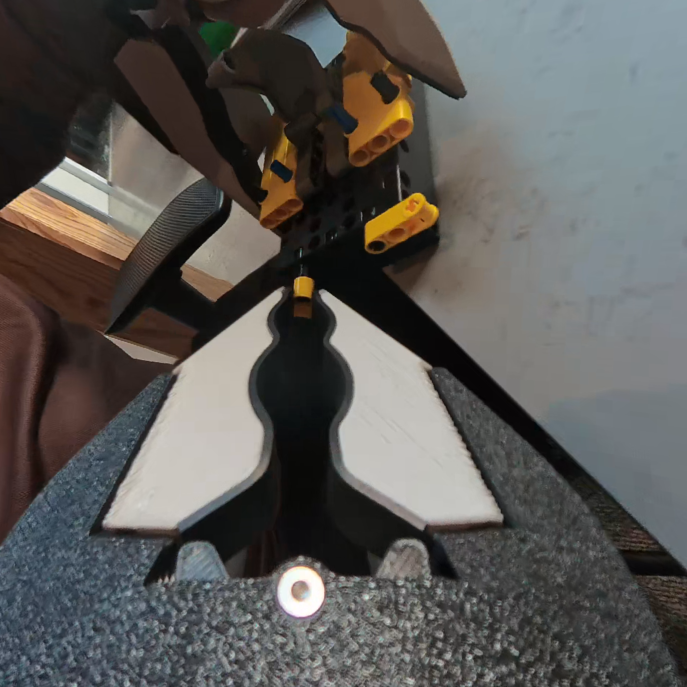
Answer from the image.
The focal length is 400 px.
Prompt: Given pixel x=345, y=648 and pixel x=270, y=335, return the one closer to the camera.
Response: Pixel x=345, y=648.

Prompt: How much distance separates the camera from pixel x=48, y=462? Give it in cm.
Response: Roughly 21.0 cm.

Prompt: Pixel x=593, y=551 is how far from the camera? Give it in cm.
Response: Roughly 6.5 cm.

Prompt: Between pixel x=639, y=50 and pixel x=505, y=525, which is nearer the lens?
Response: Pixel x=505, y=525.

Prompt: What's the distance to pixel x=437, y=258 from the camera position? Give it in cm.
Response: Roughly 13.8 cm.

Prompt: If you measured straight from pixel x=639, y=50 to pixel x=345, y=648 with a ruler, what would you get? Give it in cm.
Response: Roughly 15.7 cm.

